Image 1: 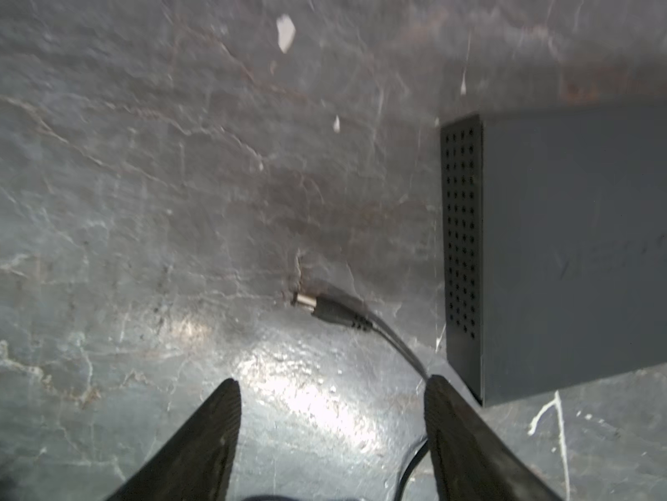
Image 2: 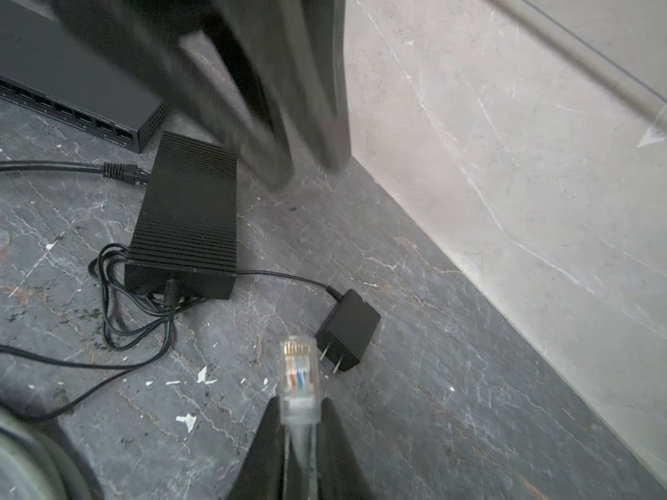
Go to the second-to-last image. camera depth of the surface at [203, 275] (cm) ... 10.9
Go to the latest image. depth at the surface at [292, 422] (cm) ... 7.7
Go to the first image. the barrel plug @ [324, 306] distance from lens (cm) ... 11.8
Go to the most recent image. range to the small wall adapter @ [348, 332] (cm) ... 21.7
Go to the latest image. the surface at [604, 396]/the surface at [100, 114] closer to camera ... surface at [100, 114]
